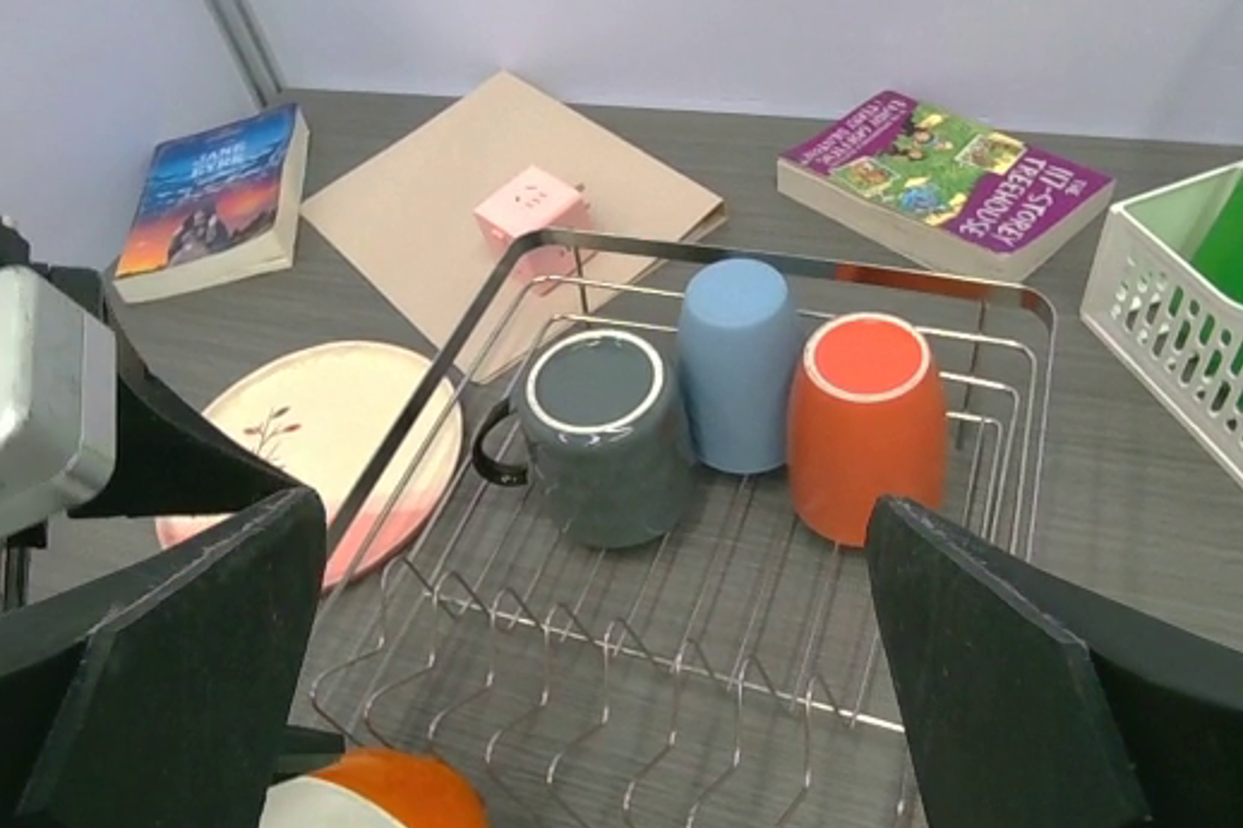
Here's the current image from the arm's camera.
- If the arm is centered on the orange mug at (869,397) and needs to be centered on the grey mug at (596,402), does it move left or right in the camera view?
= left
- If the picture were reflected across its vertical centre line, is the grey mug at (596,402) then to the right or left of the orange mug at (869,397)?
= right
